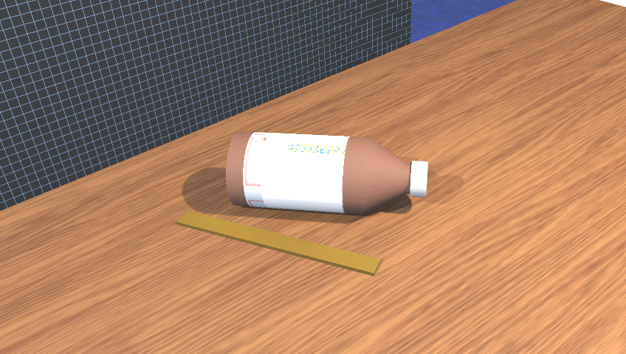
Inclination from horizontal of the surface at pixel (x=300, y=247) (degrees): 0
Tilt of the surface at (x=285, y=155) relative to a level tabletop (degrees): 30
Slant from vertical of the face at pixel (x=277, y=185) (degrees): 14
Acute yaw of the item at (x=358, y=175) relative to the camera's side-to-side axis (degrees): 11
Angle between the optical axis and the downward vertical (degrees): 55
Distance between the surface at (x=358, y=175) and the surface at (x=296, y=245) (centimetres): 8
